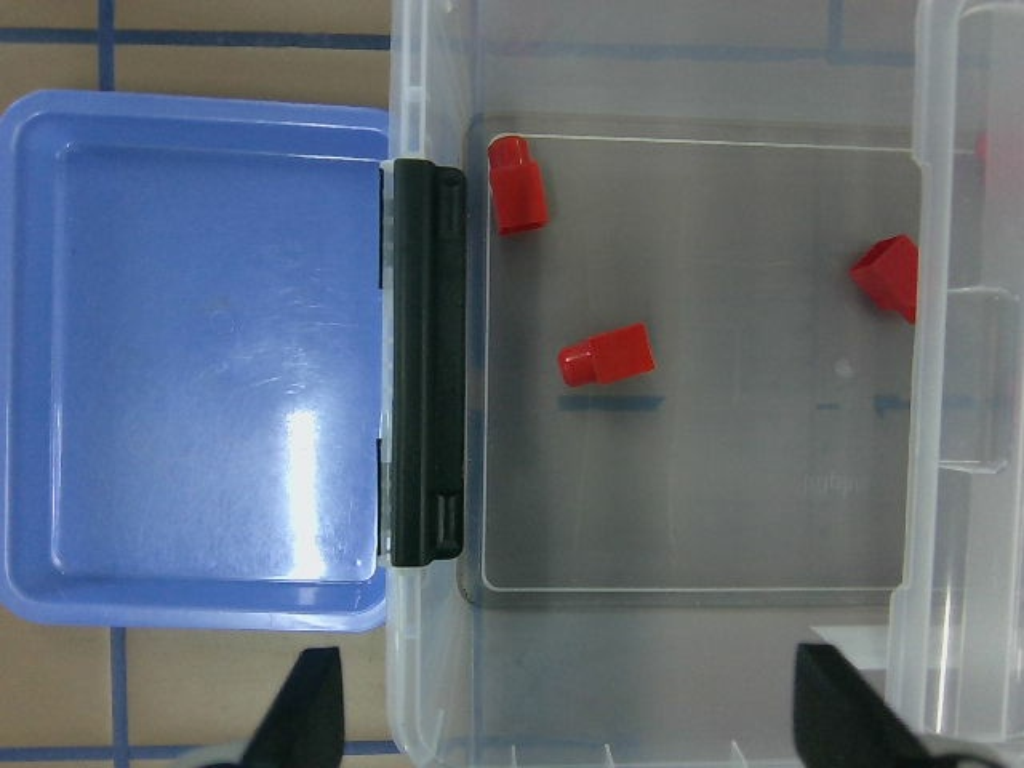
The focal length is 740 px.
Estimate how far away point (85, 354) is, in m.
0.481
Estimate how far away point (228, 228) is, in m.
0.483
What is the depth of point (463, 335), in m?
0.334
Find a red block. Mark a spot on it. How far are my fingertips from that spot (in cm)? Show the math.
Where the fingertips would meet: pixel (573, 652), depth: about 16.0 cm
Red block: pixel (613, 356), depth: about 46.3 cm
Ahead = object depth - fingertip depth = 46.3 - 16.0 = 30.3 cm
Right of the fingertips: about 4.7 cm
Down from the fingertips: about -7.5 cm
Distance = sqrt(ahead^2 + right^2 + down^2) = sqrt(30.3^2 + 4.7^2 + (-7.5)^2) = 31.6 cm
